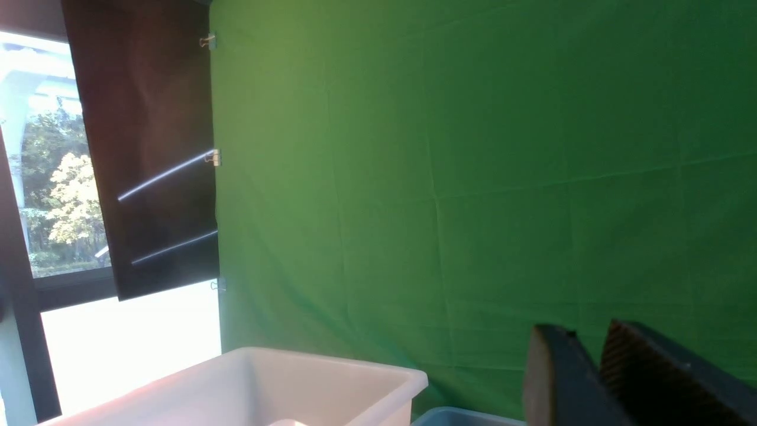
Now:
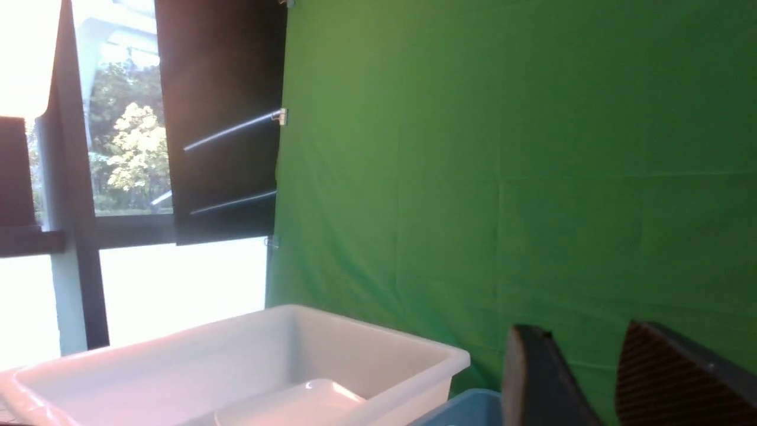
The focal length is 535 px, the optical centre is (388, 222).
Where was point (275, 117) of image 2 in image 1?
[209, 158]
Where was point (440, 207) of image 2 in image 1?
[382, 232]
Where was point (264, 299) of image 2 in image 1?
[219, 344]
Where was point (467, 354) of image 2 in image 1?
[424, 374]
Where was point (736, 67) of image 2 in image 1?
[637, 73]
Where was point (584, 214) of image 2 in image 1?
[517, 224]
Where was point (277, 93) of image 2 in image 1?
[208, 134]
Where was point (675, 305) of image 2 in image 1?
[612, 302]
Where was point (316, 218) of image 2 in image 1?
[261, 255]
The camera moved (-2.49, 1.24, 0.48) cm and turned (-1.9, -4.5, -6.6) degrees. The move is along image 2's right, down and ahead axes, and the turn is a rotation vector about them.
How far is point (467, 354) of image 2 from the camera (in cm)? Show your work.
In image 1: (424, 374)
Lens distortion: small
With the camera's turn undone = (424, 374) rotated by (1.9, 4.5, 6.6) degrees = (449, 362)
Disparity in x = 449 - 467 = -18 px
Pixels from centre = 449 - 388 = 61 px
Depth = (focal length · move right - pixels from centre · move ahead) / disparity = (535 · (-2.49) - 61 · 0.48) / (-18) = (-1332.15 - 29.28) / (-18) = -1361.43 / (-18) = 75.6 cm
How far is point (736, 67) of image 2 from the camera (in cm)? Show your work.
In image 1: (637, 73)
Lens distortion: small
With the camera's turn undone = (637, 73) rotated by (1.9, 4.5, 6.6) degrees = (710, 81)
Disparity in x = 710 - 736 = -26 px
Pixels from centre = 710 - 388 = 322 px
Depth = (focal length · move right - pixels from centre · move ahead) / disparity = (535 · (-2.49) - 322 · 0.48) / (-26) = (-1332.15 - 154.56) / (-26) = -1486.71 / (-26) = 57.2 cm
